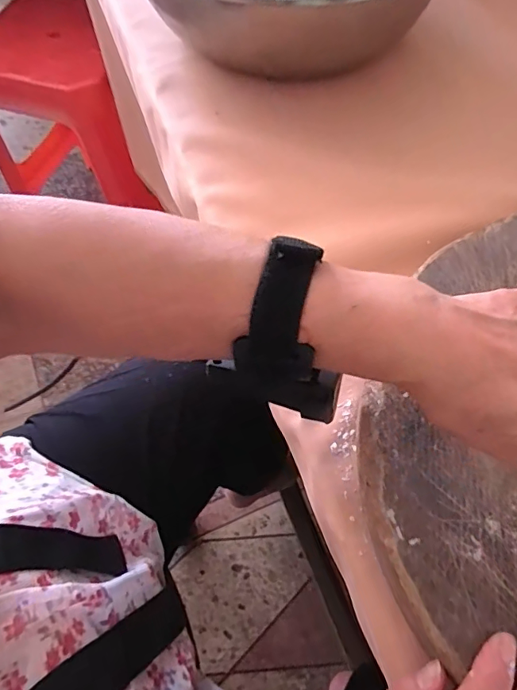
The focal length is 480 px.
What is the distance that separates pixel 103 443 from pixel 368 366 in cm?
31.2

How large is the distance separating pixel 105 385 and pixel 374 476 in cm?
28.2

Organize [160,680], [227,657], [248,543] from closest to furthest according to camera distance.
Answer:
[160,680] → [227,657] → [248,543]

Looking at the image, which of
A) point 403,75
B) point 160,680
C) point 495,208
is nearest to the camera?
point 160,680

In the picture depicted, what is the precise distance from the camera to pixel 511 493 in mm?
237

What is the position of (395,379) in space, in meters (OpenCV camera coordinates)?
(0.062, 0.016, 0.206)

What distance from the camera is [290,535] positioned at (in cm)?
93.6

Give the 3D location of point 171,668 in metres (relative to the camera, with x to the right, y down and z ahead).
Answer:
(-0.054, 0.214, 0.318)

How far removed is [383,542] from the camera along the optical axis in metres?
0.24

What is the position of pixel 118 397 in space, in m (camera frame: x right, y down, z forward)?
(-0.119, 0.048, 0.439)

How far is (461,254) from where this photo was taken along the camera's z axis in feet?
1.02

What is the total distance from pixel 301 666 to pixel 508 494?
2.520 feet

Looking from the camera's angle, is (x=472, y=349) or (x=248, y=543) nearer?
(x=472, y=349)

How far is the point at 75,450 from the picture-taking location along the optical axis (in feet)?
1.46

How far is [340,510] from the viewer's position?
279mm

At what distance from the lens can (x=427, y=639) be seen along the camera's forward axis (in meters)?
0.22

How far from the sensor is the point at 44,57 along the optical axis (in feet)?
3.09

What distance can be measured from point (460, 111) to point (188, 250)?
1.598 ft

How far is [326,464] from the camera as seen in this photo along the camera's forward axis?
0.29m

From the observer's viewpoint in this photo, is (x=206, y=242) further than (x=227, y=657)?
No

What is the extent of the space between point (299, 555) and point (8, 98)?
0.99m

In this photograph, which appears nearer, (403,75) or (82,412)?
(82,412)

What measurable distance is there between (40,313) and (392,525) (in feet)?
0.63
